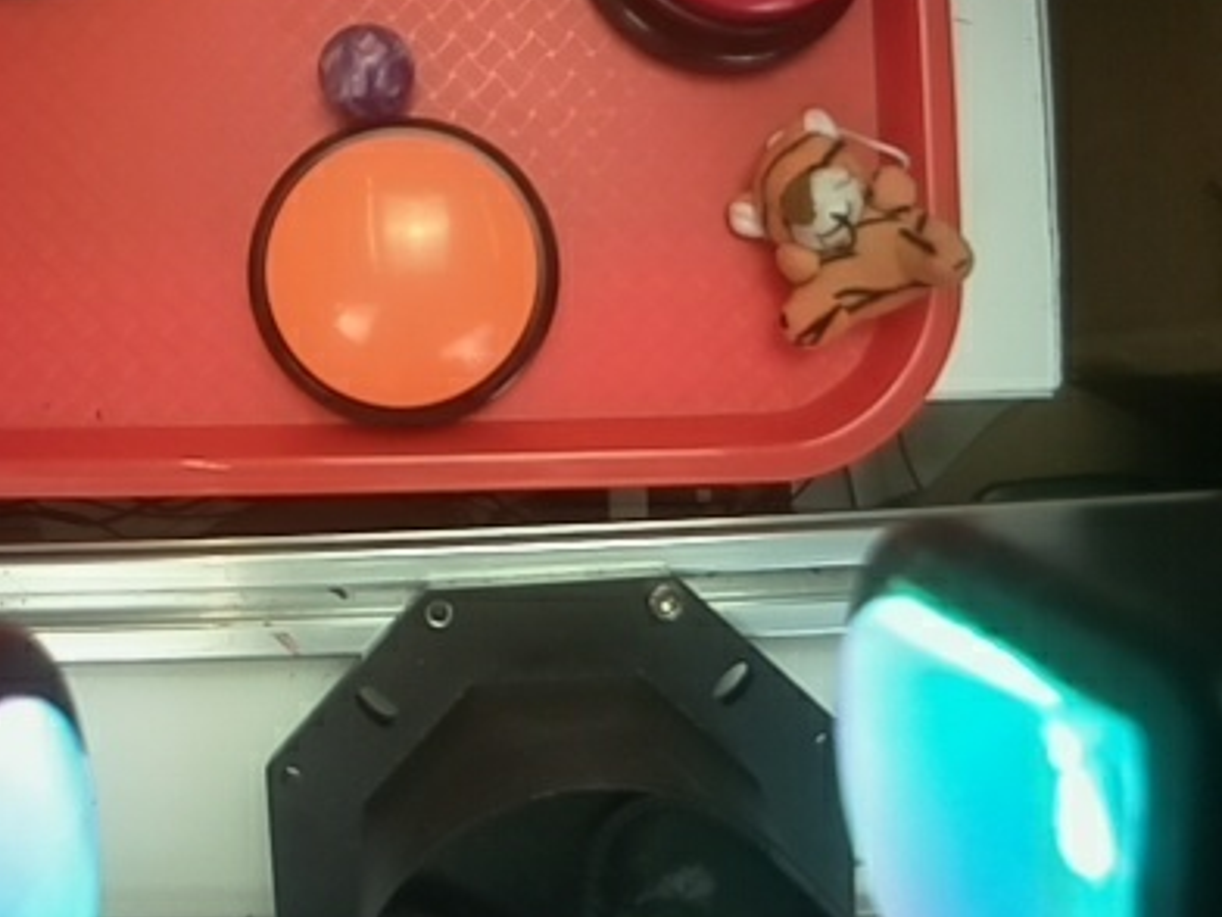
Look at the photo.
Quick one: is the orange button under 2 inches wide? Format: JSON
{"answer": false}
